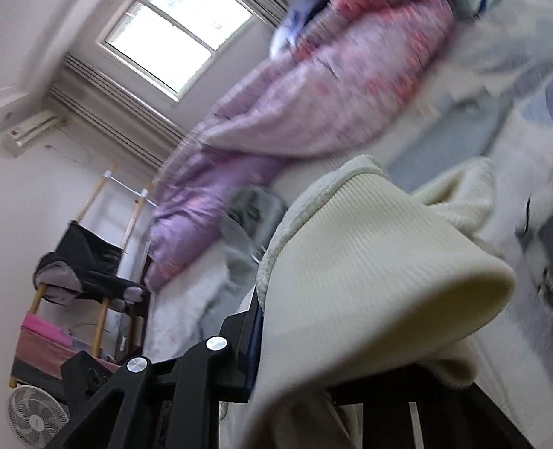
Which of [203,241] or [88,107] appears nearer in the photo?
[203,241]

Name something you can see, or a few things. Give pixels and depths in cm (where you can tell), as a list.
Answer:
- clothes rack (132, 219): 213.7 cm
- window (177, 34)
- pink-purple quilt (309, 93): 68.1 cm
- floor fan (34, 416)

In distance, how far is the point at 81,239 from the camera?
1.55 metres

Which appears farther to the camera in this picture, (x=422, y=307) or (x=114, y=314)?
(x=114, y=314)

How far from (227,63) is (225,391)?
10.282 ft

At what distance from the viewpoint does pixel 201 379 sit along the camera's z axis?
0.06 m

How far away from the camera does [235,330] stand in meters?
0.09

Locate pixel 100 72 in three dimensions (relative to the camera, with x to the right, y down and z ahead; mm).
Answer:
(-2069, -1760, 2153)

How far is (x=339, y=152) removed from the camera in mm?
652

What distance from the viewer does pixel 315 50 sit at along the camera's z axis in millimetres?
756

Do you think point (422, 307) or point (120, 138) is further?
point (120, 138)

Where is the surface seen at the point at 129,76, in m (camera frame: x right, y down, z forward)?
(-1.747, -1.738, 2.367)

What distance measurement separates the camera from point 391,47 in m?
0.53

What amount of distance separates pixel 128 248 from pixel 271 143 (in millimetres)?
2117

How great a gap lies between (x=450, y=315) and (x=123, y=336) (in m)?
1.90

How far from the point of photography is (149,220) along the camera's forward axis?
8.488ft

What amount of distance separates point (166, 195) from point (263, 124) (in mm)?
786

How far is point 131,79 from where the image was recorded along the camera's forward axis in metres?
2.40
